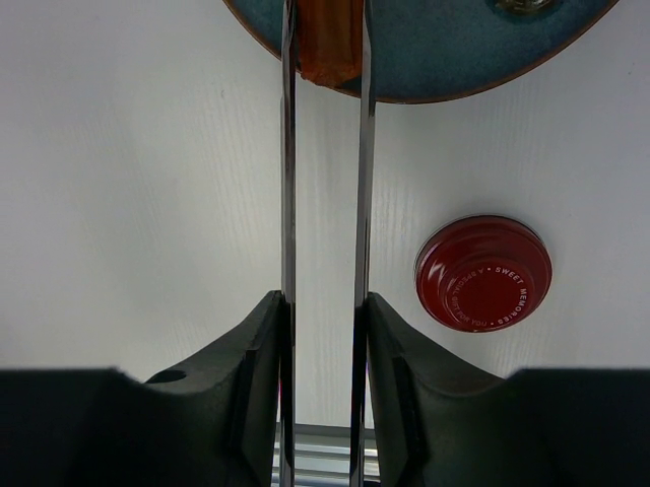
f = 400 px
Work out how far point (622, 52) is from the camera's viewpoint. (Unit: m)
~0.200 m

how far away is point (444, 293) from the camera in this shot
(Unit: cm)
~25.0 cm

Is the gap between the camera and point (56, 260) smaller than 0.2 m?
no

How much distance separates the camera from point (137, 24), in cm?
~22.2 cm

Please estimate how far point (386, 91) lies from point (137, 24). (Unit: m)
~0.147 m

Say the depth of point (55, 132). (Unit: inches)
~10.2 in

